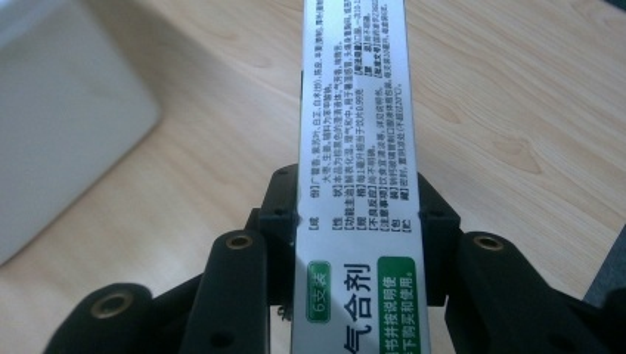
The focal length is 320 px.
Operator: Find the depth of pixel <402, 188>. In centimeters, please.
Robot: 7.8 cm
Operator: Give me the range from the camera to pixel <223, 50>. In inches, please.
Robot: 10.5 in
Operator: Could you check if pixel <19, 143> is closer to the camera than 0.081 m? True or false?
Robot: False
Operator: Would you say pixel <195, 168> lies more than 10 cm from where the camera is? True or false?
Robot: True
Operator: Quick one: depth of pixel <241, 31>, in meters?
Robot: 0.275 m
